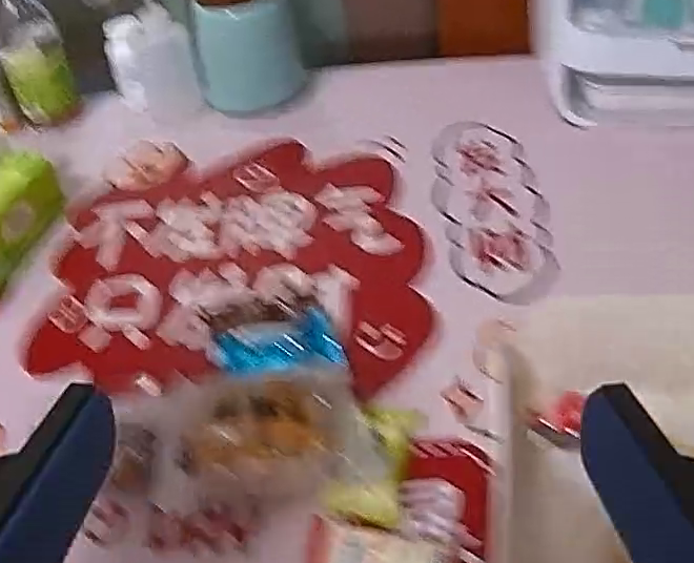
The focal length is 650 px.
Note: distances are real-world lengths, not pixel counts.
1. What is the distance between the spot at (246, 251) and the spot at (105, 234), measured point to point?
approx. 142 mm
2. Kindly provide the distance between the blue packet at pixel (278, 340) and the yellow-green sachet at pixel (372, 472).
approx. 118 mm
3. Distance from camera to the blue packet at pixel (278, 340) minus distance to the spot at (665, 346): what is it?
approx. 77 mm
